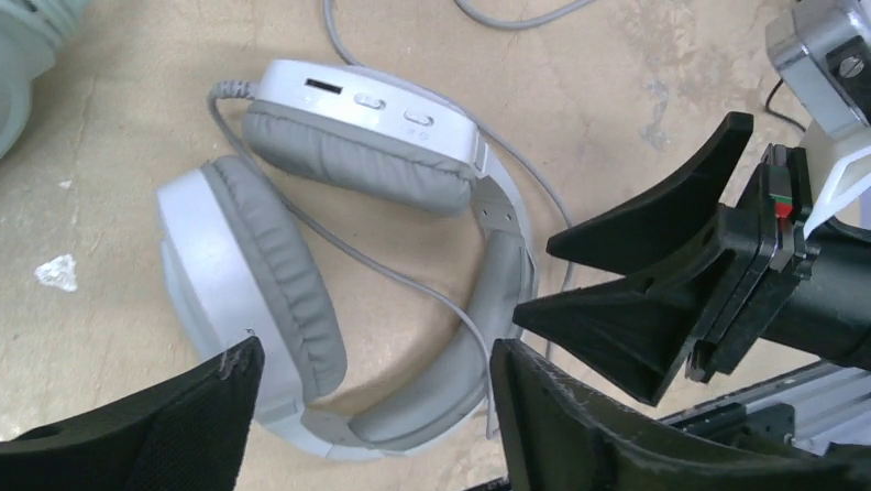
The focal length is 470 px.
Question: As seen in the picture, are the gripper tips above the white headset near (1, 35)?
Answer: No.

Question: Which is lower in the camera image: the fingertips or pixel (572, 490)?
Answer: Pixel (572, 490).

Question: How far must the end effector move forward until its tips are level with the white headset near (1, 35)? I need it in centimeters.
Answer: 8.5 cm.

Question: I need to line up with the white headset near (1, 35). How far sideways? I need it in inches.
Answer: Left 5.2 in.

